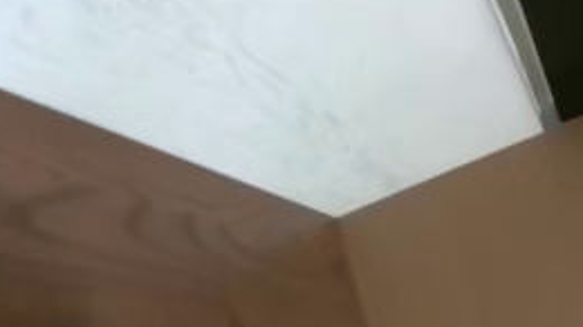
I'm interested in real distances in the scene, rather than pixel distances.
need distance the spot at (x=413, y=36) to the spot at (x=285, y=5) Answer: That's roughly 158 mm.
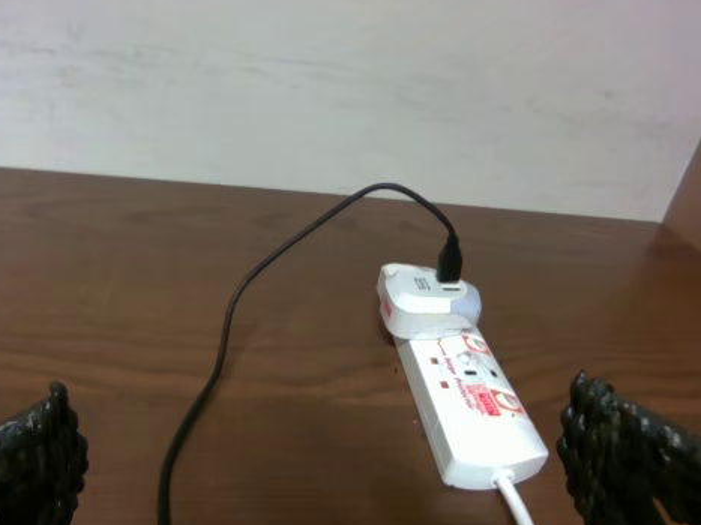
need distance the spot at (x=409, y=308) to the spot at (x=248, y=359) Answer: That's roughly 119 mm.
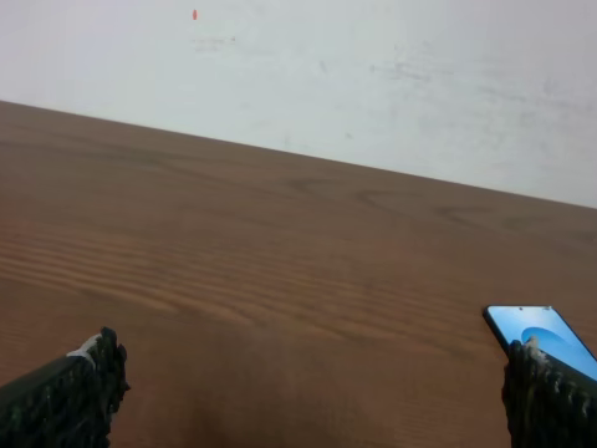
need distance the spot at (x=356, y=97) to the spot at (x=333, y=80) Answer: That's roughly 40 mm.
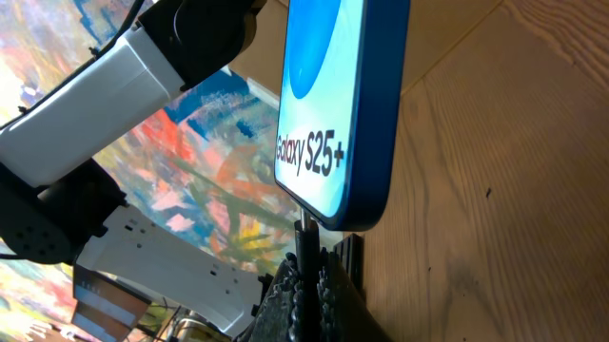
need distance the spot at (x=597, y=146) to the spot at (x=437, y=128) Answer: That's roughly 261 mm.
